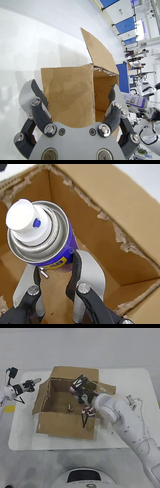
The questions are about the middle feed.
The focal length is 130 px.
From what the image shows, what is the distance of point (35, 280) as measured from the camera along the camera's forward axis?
96 mm

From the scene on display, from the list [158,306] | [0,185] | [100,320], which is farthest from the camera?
[0,185]

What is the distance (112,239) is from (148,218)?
0.231ft

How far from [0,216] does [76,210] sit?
161 mm

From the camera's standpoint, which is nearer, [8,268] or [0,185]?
[0,185]

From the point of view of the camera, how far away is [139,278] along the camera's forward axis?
0.810 feet

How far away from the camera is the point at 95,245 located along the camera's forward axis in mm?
318

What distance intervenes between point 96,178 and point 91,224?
0.087m

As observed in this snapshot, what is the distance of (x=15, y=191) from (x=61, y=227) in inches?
8.32

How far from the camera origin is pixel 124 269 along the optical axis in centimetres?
27.3

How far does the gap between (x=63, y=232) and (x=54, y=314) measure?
0.896 ft

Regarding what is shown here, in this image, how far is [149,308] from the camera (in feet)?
0.563

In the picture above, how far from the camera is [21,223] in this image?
7.0cm

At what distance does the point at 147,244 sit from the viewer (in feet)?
0.669

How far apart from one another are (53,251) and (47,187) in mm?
261

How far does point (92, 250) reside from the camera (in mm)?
354

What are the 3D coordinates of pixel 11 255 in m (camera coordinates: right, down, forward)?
(-0.188, 0.031, 0.334)

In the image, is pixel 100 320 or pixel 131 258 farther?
pixel 131 258

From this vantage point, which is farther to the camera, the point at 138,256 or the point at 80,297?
the point at 138,256

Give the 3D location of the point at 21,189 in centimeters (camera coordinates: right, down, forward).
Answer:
(-11.8, -10.7, 25.4)

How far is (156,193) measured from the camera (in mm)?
1419

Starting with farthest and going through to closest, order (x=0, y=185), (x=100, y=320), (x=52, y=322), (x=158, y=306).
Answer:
1. (x=52, y=322)
2. (x=0, y=185)
3. (x=158, y=306)
4. (x=100, y=320)

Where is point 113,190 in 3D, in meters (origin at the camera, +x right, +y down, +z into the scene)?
(0.061, -0.099, 0.248)
